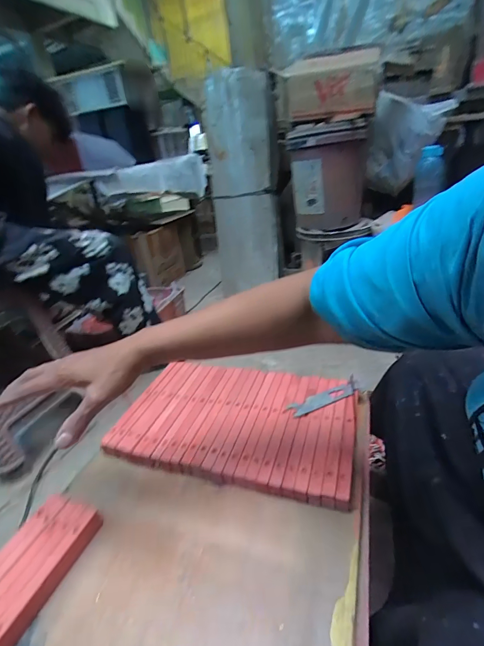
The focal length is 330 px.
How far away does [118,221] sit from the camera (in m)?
2.327

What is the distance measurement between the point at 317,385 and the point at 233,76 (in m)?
1.437

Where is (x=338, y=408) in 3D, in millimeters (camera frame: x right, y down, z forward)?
(149, 133, 508)

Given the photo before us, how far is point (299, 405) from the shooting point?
1.712 ft

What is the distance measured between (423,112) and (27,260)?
5.100 feet

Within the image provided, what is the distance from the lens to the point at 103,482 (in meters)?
0.474

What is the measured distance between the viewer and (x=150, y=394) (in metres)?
0.596

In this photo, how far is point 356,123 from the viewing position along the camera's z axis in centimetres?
124.7

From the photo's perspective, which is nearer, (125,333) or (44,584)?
(44,584)

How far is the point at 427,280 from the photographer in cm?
22.6

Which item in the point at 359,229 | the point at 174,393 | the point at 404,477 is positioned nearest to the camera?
the point at 404,477

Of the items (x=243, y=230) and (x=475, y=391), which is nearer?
(x=475, y=391)

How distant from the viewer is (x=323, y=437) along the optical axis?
0.462 metres

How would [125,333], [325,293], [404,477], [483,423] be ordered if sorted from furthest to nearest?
1. [125,333]
2. [404,477]
3. [325,293]
4. [483,423]

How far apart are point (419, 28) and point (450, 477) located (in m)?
2.446

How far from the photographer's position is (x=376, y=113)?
1.349 meters

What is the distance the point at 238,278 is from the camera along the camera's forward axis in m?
1.645

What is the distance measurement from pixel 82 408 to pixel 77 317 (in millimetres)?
1193

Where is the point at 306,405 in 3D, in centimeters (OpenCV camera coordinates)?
(10.2, 13.1, 51.9)

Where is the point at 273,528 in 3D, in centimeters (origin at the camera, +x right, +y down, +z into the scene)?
(3.8, 24.3, 38.8)

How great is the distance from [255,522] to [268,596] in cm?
7.4

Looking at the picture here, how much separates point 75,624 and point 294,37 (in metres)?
2.949

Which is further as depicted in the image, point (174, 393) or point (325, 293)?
point (174, 393)
